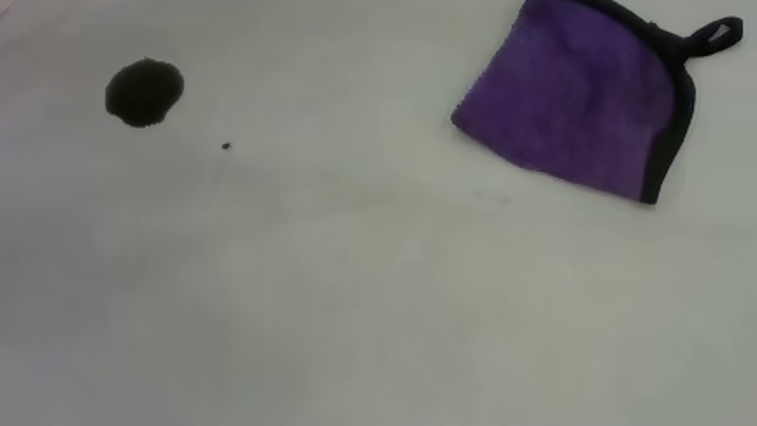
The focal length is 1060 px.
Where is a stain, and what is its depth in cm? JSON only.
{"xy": [148, 86], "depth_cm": 59.1}
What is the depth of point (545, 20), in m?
0.604
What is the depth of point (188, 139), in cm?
57.4
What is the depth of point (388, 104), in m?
0.590
